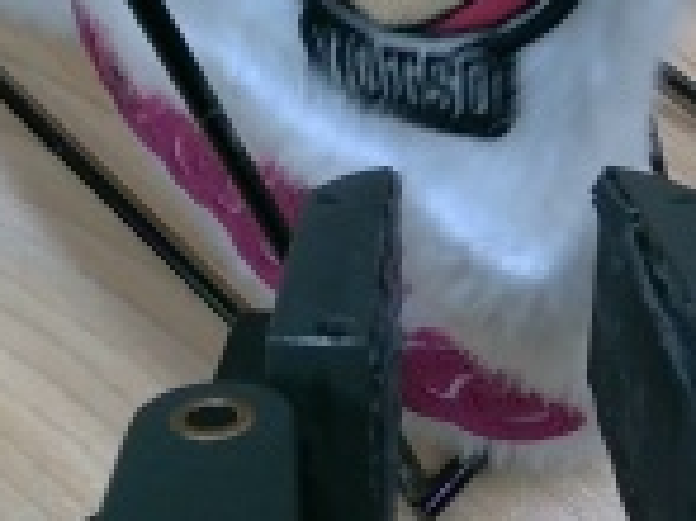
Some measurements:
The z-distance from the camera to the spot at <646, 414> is 8.5cm.
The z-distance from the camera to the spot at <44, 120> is 20.2cm.
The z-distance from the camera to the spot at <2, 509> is 17.2cm.
